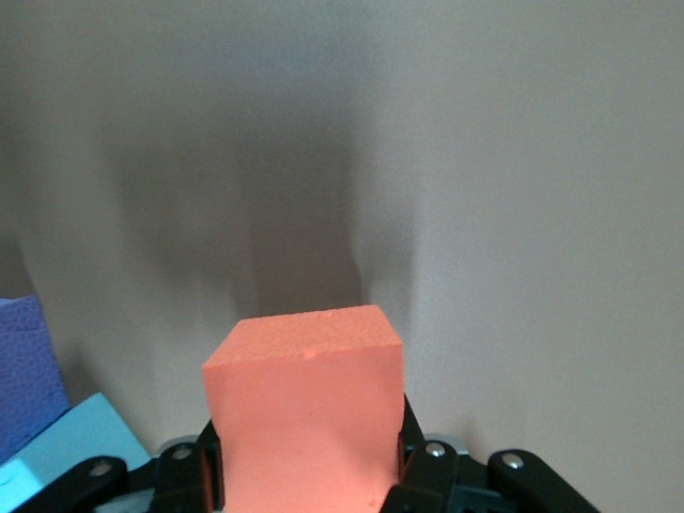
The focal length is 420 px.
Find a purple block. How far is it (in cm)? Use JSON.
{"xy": [34, 400], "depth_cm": 18.8}
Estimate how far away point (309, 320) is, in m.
0.162
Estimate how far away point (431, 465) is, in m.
0.106
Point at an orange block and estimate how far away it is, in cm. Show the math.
Location: (305, 387)
Endpoints: (211, 413), (402, 408)
Apparent span = √((402 − 211)² + (413 − 408)²) = 191 px
Physical span ≈ 5.5 cm
Depth = focal length × physical span / apparent span = 420 × 5.5 / 191 = 12.1 cm
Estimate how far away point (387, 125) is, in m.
0.205
